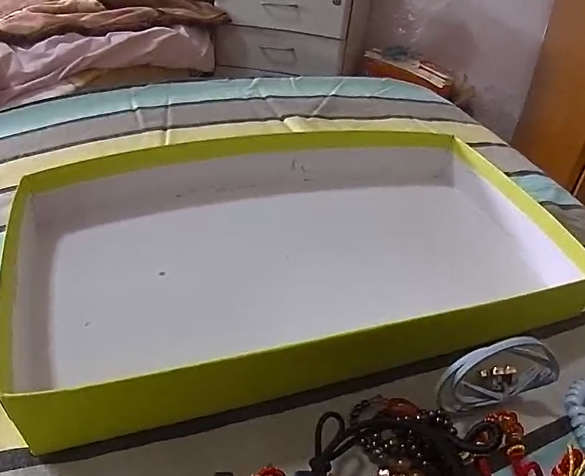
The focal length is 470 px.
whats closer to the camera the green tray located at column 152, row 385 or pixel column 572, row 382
The green tray located at column 152, row 385
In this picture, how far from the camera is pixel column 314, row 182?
29.3 centimeters
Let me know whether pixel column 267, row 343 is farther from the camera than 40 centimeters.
No
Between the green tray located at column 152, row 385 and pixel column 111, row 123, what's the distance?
29.3 centimeters
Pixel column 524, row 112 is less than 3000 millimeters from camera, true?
Yes
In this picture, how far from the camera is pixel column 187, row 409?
14.5 centimeters
